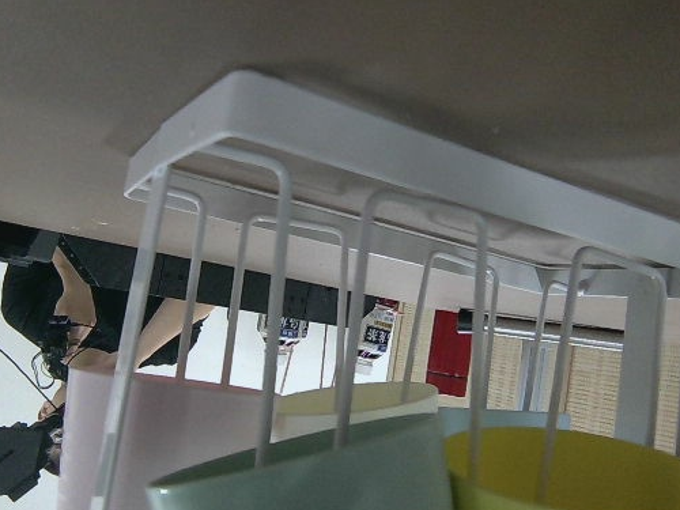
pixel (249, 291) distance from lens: 29.3 in
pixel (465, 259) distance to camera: 11.4 in
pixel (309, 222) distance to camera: 9.8 in
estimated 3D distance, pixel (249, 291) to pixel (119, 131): 21.7 in
